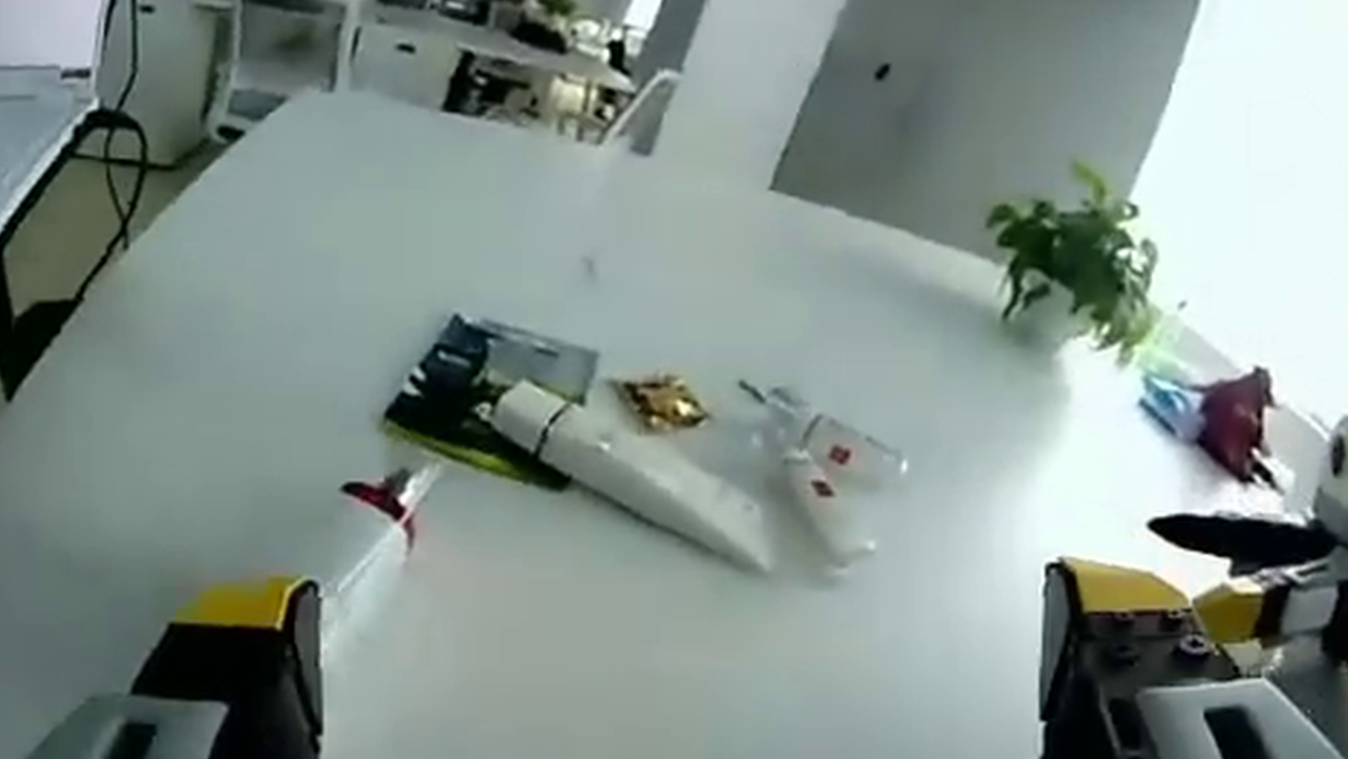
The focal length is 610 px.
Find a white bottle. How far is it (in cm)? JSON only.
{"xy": [619, 463], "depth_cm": 34.2}
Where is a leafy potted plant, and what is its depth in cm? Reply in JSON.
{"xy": [1080, 269], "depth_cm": 91.1}
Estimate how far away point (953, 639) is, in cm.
31.2
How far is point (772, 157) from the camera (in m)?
3.25
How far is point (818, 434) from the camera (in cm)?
45.2
